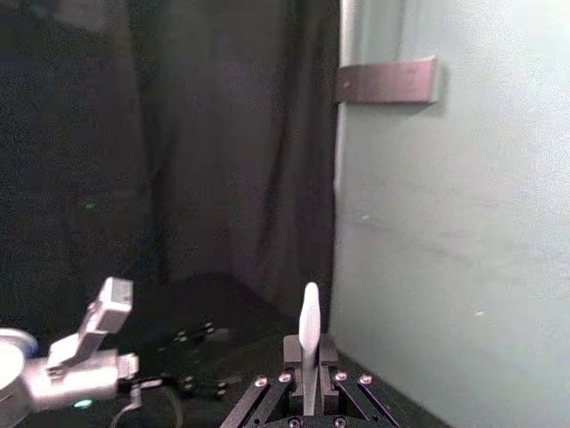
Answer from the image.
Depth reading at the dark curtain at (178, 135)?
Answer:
about 838 millimetres
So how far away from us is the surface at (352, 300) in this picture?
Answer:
about 1055 millimetres
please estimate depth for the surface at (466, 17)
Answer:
about 692 millimetres
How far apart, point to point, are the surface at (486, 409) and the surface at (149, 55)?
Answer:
about 1092 millimetres
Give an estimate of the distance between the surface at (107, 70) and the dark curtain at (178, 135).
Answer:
about 196 millimetres
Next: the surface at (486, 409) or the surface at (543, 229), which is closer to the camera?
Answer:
the surface at (543, 229)
